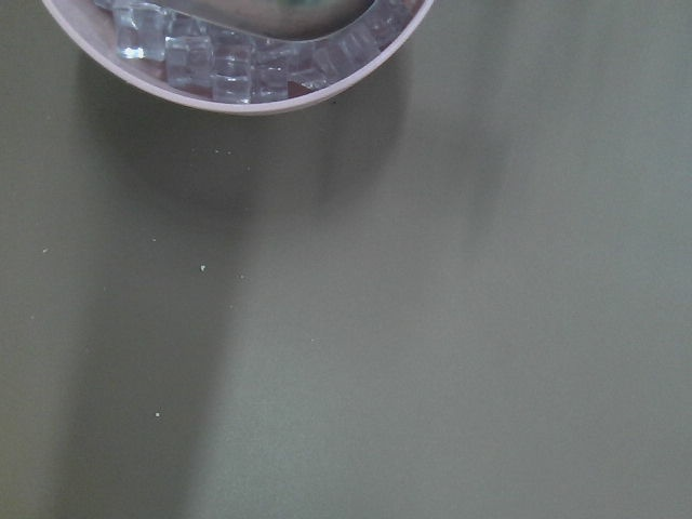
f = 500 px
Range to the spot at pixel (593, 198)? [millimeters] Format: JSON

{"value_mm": 329}

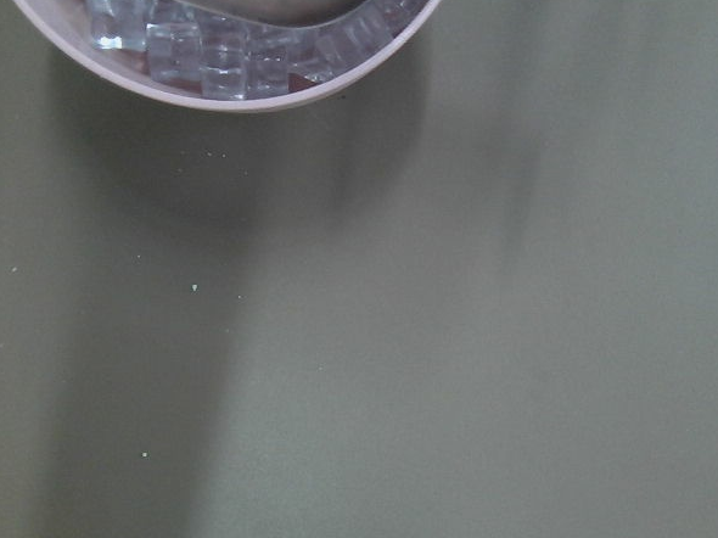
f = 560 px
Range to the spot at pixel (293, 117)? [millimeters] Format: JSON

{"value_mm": 314}

